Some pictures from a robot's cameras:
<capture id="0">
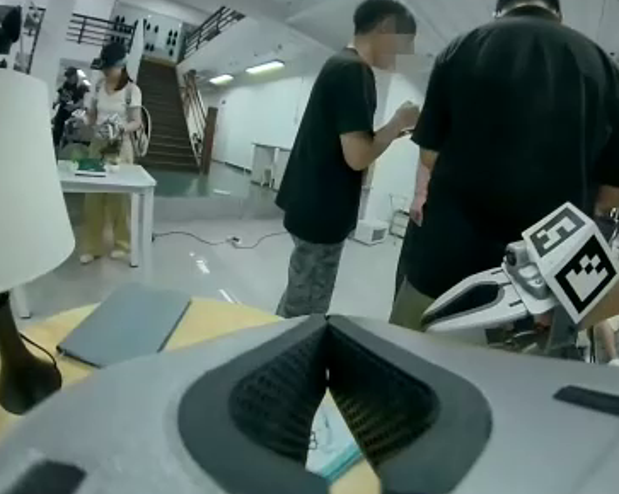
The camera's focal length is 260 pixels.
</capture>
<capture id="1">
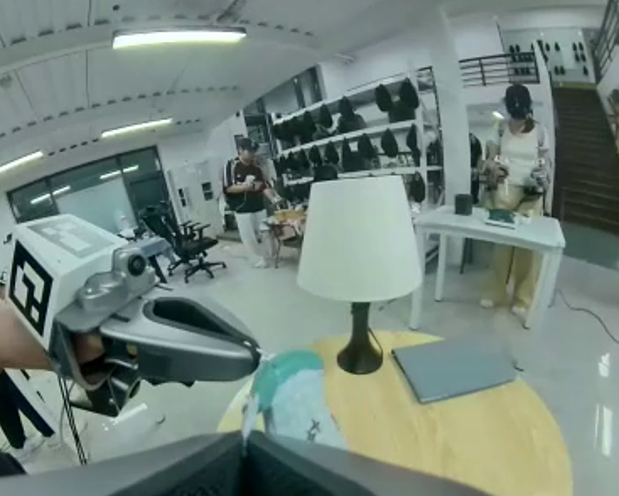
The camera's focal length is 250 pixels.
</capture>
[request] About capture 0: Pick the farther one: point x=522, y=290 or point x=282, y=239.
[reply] Point x=282, y=239 is further away.
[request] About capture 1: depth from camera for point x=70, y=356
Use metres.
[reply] Somewhere near 0.10 m.
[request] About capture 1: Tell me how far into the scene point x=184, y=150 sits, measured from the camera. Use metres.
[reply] The depth is 4.95 m.
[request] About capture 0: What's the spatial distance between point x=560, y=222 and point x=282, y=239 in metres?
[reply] About 3.09 m.
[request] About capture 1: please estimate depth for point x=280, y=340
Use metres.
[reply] 1.81 m.
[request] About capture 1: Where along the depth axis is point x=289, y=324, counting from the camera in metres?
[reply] Maybe 1.99 m.
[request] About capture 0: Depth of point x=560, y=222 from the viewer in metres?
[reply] It's 0.19 m away.
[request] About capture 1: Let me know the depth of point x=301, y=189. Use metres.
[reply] 3.49 m from the camera.
